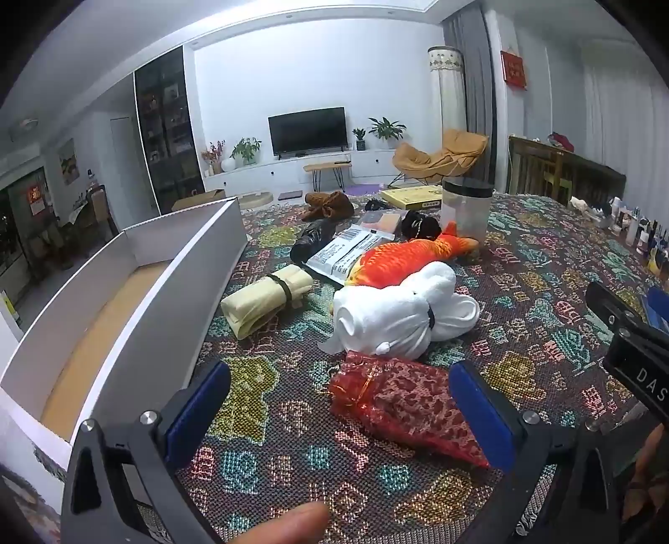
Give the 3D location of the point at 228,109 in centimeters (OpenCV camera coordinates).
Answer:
(-126.2, -204.5, 224.5)

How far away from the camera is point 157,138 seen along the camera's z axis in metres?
2.200

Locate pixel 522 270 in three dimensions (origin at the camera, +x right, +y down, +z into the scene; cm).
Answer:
(28.9, -2.7, 32.8)

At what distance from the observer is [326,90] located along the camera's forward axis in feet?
7.226

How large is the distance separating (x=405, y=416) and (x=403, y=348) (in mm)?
63

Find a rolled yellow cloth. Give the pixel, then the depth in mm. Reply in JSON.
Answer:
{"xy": [268, 299], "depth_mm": 276}

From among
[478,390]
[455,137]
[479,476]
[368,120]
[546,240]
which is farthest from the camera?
[368,120]

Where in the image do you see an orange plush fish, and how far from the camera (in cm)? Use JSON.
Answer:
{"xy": [402, 259], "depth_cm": 29.7}

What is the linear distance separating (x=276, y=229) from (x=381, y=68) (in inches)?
110.02

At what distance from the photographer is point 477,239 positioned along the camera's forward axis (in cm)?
35.7

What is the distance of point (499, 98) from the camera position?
1.604 meters

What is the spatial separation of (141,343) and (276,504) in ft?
0.529

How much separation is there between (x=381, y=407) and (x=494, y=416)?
0.333 feet

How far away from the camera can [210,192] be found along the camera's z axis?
2.450 m

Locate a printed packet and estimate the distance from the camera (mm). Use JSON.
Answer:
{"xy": [347, 253], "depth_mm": 359}

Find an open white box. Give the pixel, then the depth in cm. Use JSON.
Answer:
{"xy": [126, 301], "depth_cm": 35.0}

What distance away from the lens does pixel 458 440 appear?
0.431ft

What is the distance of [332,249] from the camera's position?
37.1cm

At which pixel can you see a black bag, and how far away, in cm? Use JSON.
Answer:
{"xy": [312, 242], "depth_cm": 37.9}

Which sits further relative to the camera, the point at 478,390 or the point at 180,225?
the point at 180,225

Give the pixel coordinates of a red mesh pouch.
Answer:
[402,406]

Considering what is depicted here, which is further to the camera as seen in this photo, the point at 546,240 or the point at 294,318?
the point at 546,240

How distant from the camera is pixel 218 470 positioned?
0.491ft
